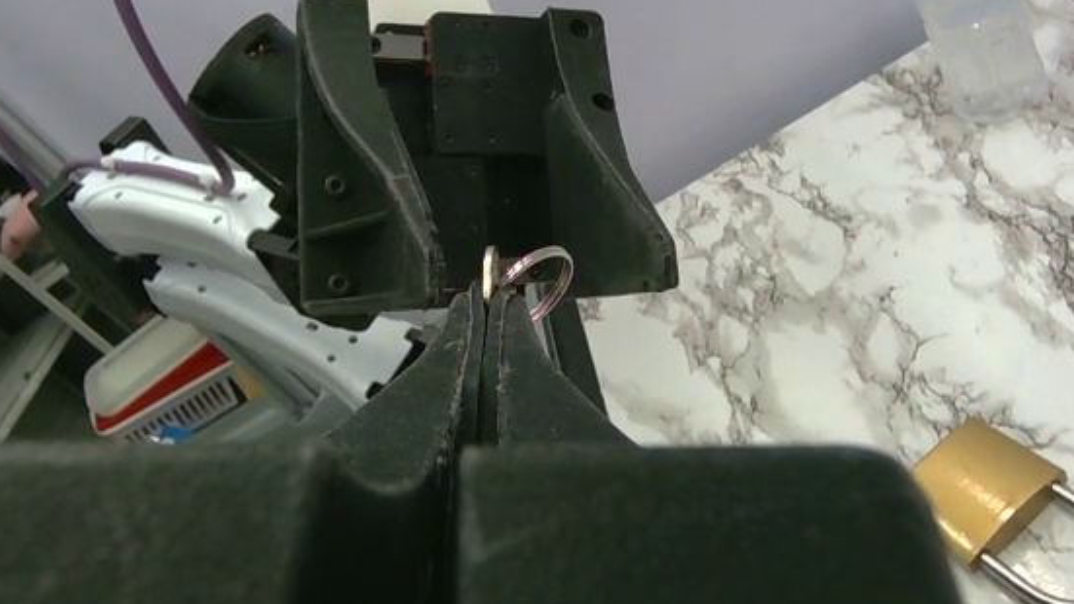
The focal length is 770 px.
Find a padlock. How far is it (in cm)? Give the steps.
Position in the image: (989, 484)
Endpoints: (985, 570), (1064, 485)
Size in the image = sqrt((1064 - 985)^2 + (570 - 485)^2) = 116 px
Physical size ≈ 5.6 cm
Depth = focal length * physical size / size in the image = 770 * 5.6 / 116 = 37.2 cm
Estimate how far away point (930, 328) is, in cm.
47.8
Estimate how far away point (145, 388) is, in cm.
189.8
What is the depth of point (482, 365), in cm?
10.7
